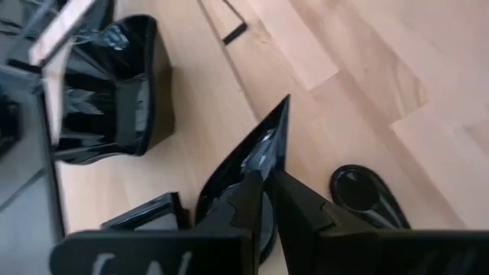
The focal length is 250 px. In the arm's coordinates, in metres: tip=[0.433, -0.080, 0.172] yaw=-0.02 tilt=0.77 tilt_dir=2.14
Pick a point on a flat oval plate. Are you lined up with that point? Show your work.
Flat oval plate: pixel (363, 190)
Going straight down, the gripper lands at: (336, 197)
Error right in the picture ≈ 0.027 m
Error up in the picture ≈ 0.006 m
Picture right, in the arm's axes = (cos(yaw), sin(yaw)) = (cos(-0.02), sin(-0.02)) = (1.000, -0.020)
Picture up, in the arm's axes = (-sin(yaw), cos(yaw)) = (0.020, 1.000)
Move = error right · picture right + error up · picture up = 0.027 · (1.000, -0.020) + 0.006 · (0.020, 1.000) = (0.027, 0.005) m
Target = tip + move = (0.433, -0.080) + (0.027, 0.005) = (0.460, -0.075) m
Distance to move = √(0.027² + 0.005²) = 0.027 m
Lined up (within 0.02 m)? 0.027 ≥ 0.02, so no
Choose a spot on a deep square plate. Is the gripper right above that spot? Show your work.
Deep square plate: pixel (114, 84)
Going straight down, the gripper lands at: (336, 197)
Error right in the picture ≈ -0.130 m
Error up in the picture ≈ 0.083 m
Picture right, in the arm's axes = (cos(yaw), sin(yaw)) = (cos(-0.02), sin(-0.02)) = (1.000, -0.020)
Picture up, in the arm's axes = (-sin(yaw), cos(yaw)) = (0.020, 1.000)
Move = error right · picture right + error up · picture up = -0.130 · (1.000, -0.020) + 0.083 · (0.020, 1.000) = (-0.128, 0.086) m
Target = tip + move = (0.433, -0.080) + (-0.128, 0.086) = (0.305, 0.006) m
Distance to move = √((-0.128)² + 0.086²) = 0.154 m
Lined up (within 0.02 m)? 0.154 ≥ 0.02, so no
